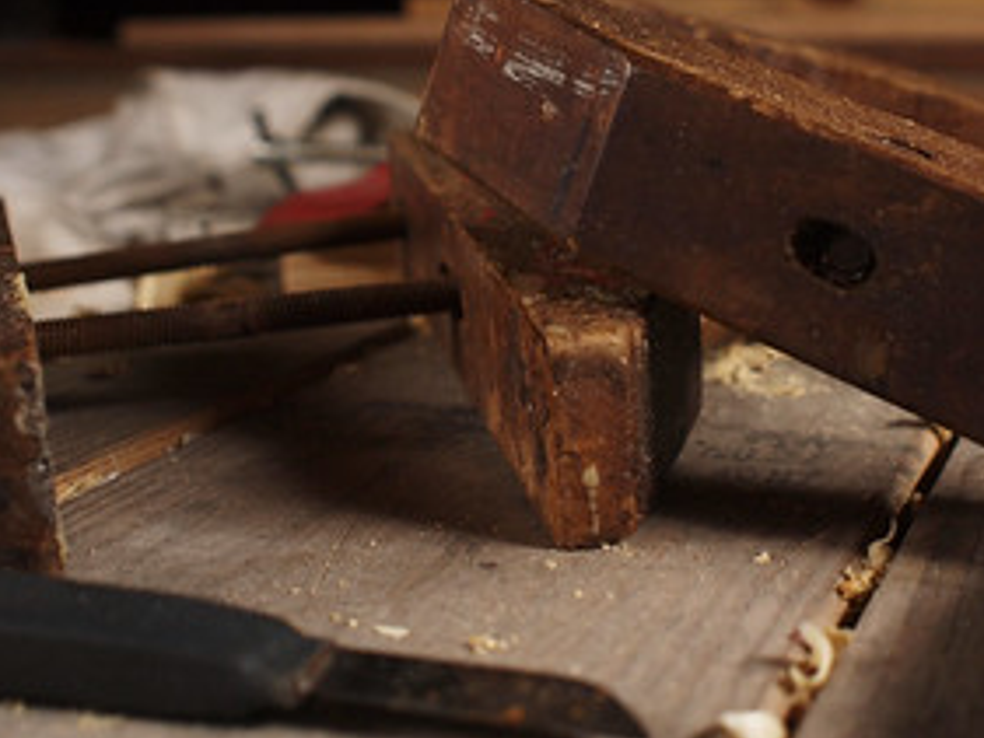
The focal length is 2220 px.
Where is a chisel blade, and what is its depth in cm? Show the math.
Location: (474, 694)
Edge pixels: (323, 673), (642, 725)
Apparent size = √((642 − 323)² + (725 − 673)²) = 323 px
Real size ≈ 6.1 cm
Depth = focal length × real size ÷ apparent size = 2220 × 6.1 ÷ 323 = 41.9 cm
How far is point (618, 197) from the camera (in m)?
0.505
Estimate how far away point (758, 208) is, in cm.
49.7
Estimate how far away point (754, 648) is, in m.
0.463
